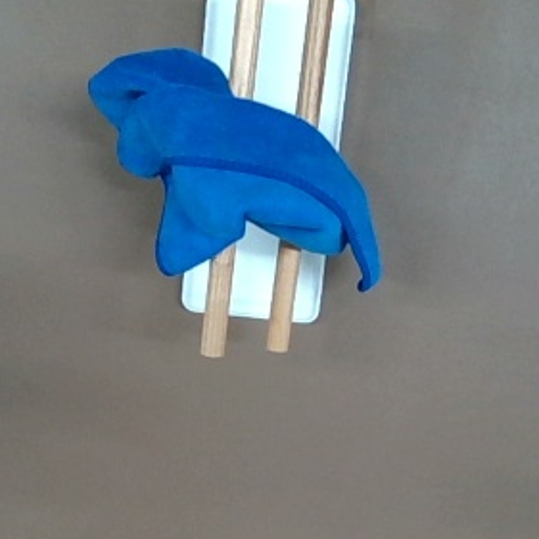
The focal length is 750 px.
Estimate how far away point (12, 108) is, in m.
0.555
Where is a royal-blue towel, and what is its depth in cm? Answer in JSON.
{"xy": [233, 160], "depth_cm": 39.6}
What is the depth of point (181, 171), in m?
0.410
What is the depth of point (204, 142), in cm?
39.9
